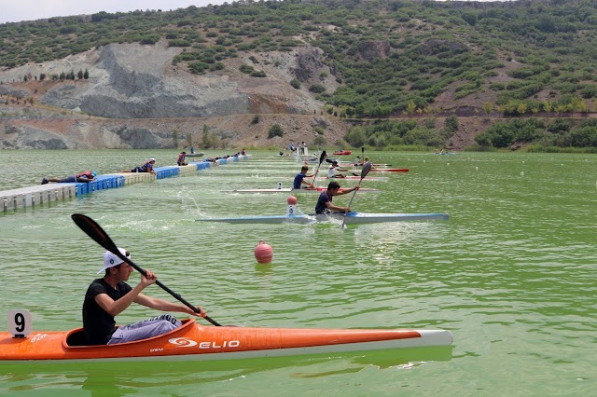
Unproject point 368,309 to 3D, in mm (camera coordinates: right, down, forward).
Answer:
(1054, 1668, 10102)

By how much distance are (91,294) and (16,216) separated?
15.1 m

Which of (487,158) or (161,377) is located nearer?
(161,377)

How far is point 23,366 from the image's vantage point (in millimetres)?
7738

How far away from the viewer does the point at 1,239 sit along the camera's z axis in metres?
16.5

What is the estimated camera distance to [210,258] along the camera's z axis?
14.1 meters

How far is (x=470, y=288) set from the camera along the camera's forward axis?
11.4 m

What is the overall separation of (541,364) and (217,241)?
31.7 ft

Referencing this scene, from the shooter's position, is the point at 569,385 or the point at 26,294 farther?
the point at 26,294

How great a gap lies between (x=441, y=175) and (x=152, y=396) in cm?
3593

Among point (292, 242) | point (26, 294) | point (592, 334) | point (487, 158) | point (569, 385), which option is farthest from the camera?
point (487, 158)

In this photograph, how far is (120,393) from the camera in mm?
7262

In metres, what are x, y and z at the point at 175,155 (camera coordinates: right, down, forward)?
(-14.20, -5.02, 78.19)

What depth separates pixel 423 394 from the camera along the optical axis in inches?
281

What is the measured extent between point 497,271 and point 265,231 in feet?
22.6

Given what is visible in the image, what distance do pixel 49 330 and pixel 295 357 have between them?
3.51 meters

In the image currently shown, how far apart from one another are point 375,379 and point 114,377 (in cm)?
294

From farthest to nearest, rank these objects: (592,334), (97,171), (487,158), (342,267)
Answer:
(487,158), (97,171), (342,267), (592,334)

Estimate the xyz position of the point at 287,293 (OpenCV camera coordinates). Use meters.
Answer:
(-0.18, 1.56, 11.13)

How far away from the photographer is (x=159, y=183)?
35812mm

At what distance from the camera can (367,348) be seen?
8.05m

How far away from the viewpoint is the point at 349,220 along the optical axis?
18.8 metres

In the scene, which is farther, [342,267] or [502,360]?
[342,267]
